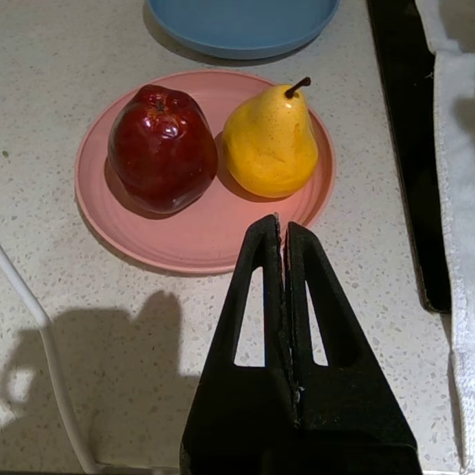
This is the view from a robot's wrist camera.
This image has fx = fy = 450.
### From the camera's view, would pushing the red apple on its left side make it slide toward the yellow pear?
yes

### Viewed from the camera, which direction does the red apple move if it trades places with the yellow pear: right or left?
right

